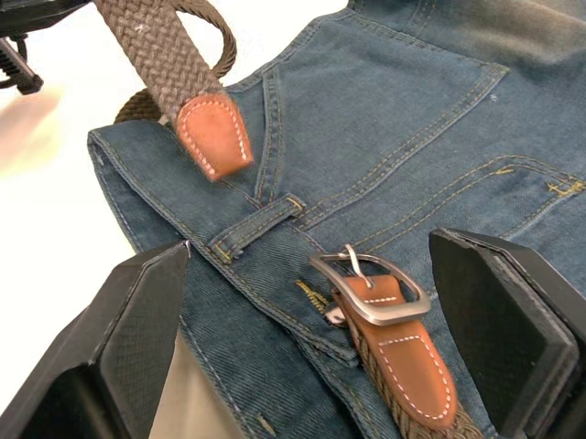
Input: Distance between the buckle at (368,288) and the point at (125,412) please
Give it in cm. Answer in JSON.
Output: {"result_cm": 10}
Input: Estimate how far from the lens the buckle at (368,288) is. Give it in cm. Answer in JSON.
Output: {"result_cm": 14}
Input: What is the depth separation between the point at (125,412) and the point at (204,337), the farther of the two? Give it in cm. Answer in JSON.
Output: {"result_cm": 9}
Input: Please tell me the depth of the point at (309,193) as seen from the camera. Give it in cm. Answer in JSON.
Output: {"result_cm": 19}
